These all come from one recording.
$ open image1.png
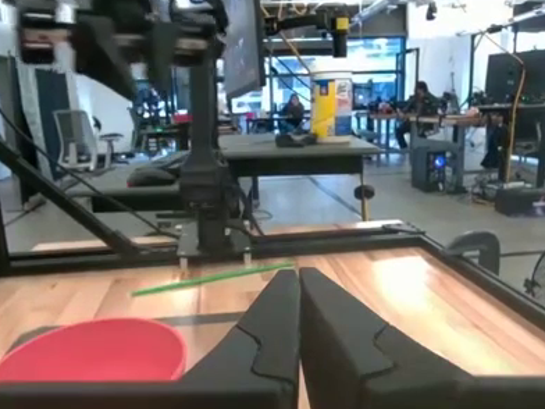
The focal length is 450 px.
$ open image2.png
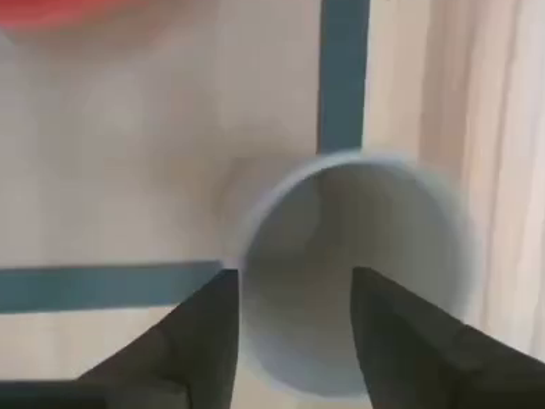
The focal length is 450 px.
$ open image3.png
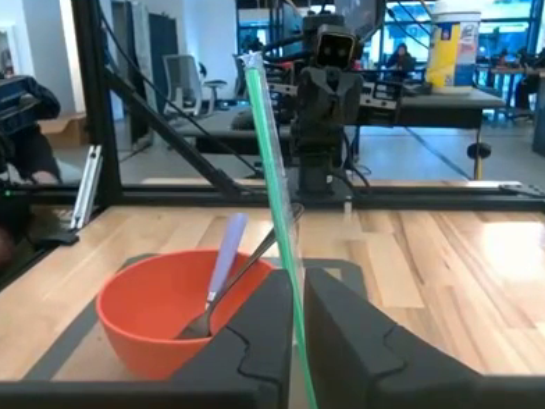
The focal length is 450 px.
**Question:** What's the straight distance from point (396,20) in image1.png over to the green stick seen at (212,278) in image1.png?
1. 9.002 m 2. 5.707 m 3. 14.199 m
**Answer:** 2.

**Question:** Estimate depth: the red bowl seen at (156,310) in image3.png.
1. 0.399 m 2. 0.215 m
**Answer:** 1.

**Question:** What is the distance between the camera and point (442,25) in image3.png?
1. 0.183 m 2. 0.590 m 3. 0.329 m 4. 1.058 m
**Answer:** 4.

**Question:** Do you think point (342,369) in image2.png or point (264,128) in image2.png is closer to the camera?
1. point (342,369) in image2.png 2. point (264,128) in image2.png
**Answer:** 1.

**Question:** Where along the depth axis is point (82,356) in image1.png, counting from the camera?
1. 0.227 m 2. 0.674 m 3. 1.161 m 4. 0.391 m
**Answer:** 4.

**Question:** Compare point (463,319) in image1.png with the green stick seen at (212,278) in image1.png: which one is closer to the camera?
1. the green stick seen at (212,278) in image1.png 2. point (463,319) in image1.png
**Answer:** 2.

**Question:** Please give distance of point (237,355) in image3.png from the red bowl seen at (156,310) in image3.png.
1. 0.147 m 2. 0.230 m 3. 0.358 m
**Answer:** 3.

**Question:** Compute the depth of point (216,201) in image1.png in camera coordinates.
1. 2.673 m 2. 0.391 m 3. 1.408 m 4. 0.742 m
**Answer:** 4.

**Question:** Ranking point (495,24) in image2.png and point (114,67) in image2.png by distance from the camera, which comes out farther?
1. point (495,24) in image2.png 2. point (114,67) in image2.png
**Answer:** 1.

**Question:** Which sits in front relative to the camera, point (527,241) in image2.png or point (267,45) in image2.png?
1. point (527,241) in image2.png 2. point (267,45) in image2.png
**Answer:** 2.

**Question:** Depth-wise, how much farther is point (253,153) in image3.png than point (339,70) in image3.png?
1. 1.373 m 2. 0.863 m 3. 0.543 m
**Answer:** 3.

